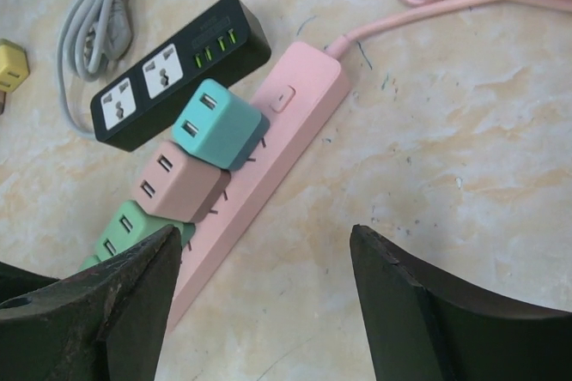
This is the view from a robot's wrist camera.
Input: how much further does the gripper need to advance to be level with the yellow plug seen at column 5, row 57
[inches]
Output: I'd say 11.4 in.
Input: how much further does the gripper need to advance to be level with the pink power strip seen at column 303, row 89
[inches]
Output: I'd say 4.4 in.
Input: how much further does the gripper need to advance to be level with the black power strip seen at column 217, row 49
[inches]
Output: I'd say 6.4 in.
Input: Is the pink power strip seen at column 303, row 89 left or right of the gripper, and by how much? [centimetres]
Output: It's 2.0 cm to the right.
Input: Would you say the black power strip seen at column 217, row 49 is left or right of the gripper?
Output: That's left.
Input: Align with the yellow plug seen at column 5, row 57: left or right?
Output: Left, that's it.
